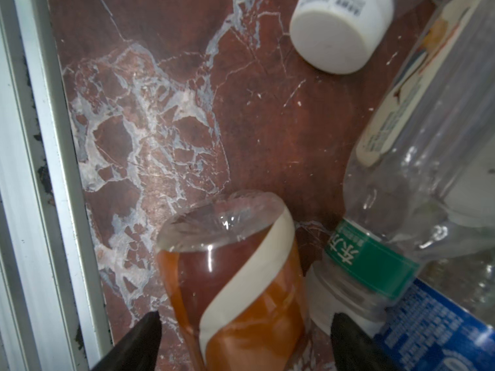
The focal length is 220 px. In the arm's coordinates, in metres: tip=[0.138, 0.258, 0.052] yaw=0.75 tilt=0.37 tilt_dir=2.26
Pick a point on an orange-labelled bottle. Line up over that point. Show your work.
Orange-labelled bottle: pixel (232, 287)
Spot straight below the gripper: (240, 322)
Error right in the image ≈ -0.002 m
Error up in the image ≈ 0.025 m
Image right, in the arm's axes = (cos(yaw), sin(yaw)) = (cos(0.75), sin(0.75)) = (0.732, 0.682)
Image up, in the arm's axes = (-sin(yaw), cos(yaw)) = (-0.682, 0.732)
Move = error right × image right + error up × image up = -0.002 × (0.732, 0.682) + 0.025 × (-0.682, 0.732) = (-0.019, 0.017) m
Target = tip + move = (0.138, 0.258) + (-0.019, 0.017) = (0.119, 0.275) m
Length of the move = √((-0.019)² + 0.017²) = 0.025 m
Lined up before the move (within 0.02 m)? 0.025 ≥ 0.02, so no
